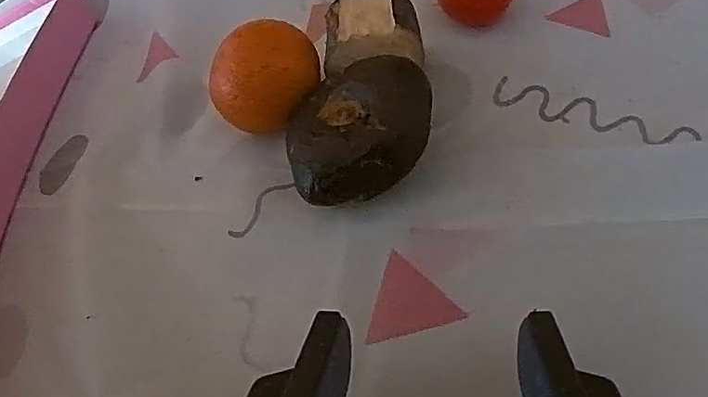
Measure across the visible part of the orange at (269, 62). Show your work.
Real size ≈ 4.0 cm
Endpoints: (224, 120), (297, 28)
Size in pixels = √((297 - 224)² + (120 - 28)²) = 117 px
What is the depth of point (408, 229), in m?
0.16
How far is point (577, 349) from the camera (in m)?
0.13
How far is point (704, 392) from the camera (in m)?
0.12
